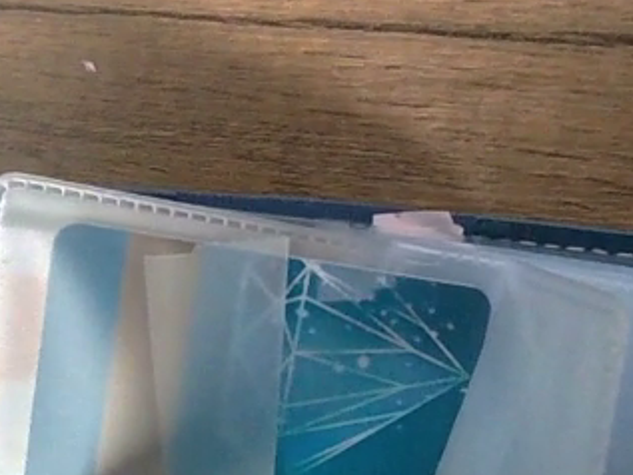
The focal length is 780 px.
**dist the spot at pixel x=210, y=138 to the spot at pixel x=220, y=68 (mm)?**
approx 11 millimetres

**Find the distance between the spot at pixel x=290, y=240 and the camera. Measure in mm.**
Close to 99 millimetres.

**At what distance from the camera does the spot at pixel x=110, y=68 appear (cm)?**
Maybe 13.2 centimetres.

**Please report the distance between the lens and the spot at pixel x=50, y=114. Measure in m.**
That's 0.138 metres.

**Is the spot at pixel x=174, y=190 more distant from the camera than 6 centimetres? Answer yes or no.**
Yes

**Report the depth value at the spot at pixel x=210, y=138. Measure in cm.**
12.5 centimetres.

